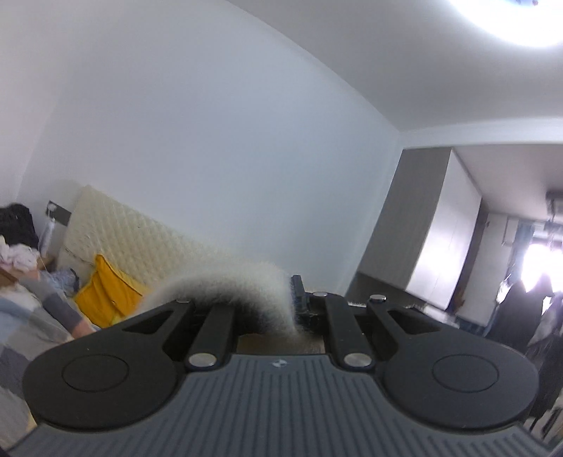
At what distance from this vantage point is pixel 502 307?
168.1 cm

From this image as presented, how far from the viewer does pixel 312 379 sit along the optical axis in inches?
2.13

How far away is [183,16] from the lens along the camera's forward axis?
1277mm

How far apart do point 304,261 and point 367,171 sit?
0.866 m

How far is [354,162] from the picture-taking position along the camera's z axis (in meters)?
1.940

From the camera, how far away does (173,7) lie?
123.3cm

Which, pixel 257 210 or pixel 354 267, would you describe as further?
pixel 354 267

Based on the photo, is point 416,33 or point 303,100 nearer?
point 416,33

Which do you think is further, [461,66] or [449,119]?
[449,119]

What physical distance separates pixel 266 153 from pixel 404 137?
1.323 meters

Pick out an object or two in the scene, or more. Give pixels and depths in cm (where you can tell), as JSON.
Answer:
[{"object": "bright window", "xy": [538, 260]}, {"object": "fluffy white-grey garment", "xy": [232, 284]}, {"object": "cream quilted headboard", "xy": [141, 242], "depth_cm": 126.9}, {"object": "yellow pillow", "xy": [105, 295], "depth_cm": 102.3}]

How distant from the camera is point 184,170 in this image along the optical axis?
1.450 m

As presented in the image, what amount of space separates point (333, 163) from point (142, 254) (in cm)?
139.3

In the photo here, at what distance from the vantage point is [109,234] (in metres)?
1.187

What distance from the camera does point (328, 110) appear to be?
71.12 inches

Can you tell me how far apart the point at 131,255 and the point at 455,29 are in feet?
7.036

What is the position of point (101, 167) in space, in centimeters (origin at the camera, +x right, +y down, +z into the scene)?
(-104.4, -30.7, 123.3)

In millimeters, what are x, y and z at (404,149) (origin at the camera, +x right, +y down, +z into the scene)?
(1072, -628, 2103)
